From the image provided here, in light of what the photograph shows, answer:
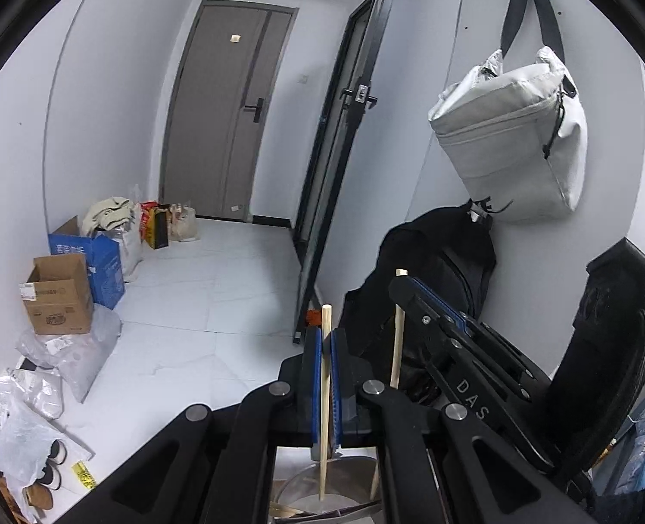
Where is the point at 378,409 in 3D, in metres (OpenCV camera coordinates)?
(0.016, 0.043, 0.067)

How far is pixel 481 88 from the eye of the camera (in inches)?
7.94

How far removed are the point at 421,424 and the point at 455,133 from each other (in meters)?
0.303

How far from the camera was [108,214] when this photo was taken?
2.895 ft

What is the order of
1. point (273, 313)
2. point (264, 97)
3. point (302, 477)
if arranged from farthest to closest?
point (264, 97) → point (273, 313) → point (302, 477)

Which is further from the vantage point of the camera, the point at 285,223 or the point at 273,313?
the point at 285,223

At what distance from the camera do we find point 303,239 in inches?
81.52

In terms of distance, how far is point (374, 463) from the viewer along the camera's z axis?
0.165m

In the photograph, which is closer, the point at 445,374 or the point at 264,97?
the point at 445,374

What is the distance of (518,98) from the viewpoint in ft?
0.562

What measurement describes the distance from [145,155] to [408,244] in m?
2.088

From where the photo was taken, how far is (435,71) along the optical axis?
56.3 centimetres

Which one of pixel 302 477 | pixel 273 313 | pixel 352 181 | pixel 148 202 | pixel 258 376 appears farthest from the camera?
pixel 148 202

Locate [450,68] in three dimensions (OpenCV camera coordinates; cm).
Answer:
(33.5, -51.5, 50.3)

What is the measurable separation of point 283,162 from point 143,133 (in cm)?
119.6

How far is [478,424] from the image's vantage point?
54 millimetres

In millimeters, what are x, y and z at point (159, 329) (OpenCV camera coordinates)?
(-685, 275, 939)

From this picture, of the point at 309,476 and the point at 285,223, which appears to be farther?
the point at 285,223

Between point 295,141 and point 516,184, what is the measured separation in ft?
6.824

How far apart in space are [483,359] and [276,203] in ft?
7.599

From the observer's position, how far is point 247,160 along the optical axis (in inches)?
81.15

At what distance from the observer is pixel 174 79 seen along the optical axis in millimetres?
1518

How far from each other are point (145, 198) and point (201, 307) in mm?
1365
